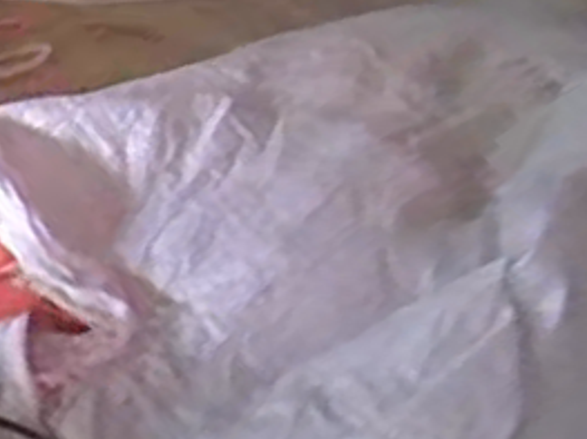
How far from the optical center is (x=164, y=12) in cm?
175.5

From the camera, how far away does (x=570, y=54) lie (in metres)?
1.336

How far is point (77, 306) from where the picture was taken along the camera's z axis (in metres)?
1.059

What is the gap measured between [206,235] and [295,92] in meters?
0.197

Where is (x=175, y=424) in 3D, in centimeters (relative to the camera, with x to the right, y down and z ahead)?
(-8.7, 15.0, 99.2)

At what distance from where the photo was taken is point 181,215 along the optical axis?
1.150m

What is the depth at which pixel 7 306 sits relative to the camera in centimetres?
109.8

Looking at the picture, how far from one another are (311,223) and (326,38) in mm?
286

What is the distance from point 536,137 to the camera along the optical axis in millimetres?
1145

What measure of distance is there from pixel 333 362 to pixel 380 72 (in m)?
0.394

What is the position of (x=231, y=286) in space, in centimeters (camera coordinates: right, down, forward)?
(-4.9, 5.2, 106.0)

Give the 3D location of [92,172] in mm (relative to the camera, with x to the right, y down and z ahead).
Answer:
(-173, -40, 1176)

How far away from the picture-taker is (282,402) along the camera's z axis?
38.55 inches

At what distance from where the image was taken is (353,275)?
3.581 feet

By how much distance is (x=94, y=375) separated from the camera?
3.329 feet

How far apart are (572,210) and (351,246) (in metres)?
0.173

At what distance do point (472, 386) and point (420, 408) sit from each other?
0.145 feet

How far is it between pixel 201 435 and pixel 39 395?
132mm
